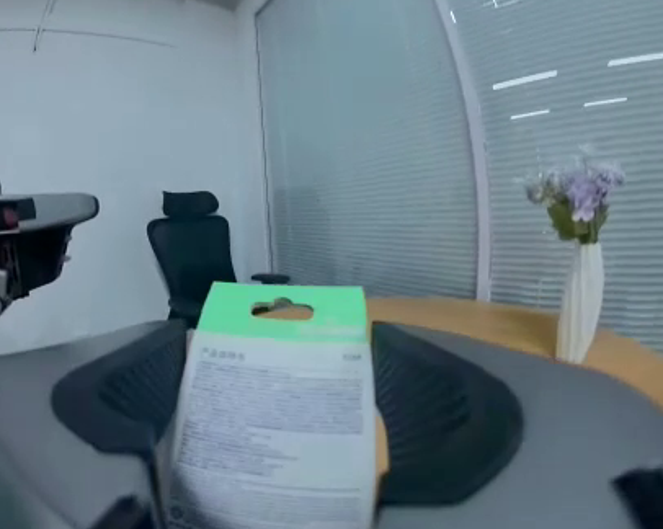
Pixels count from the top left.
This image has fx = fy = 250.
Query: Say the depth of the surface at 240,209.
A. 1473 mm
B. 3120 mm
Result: A
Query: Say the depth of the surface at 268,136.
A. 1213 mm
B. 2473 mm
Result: A
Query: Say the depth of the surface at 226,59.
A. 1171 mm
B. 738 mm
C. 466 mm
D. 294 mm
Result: A
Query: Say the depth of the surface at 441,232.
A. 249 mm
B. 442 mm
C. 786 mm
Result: C
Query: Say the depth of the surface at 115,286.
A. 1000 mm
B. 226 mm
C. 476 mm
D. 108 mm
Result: A
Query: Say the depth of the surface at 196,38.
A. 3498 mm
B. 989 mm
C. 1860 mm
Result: B
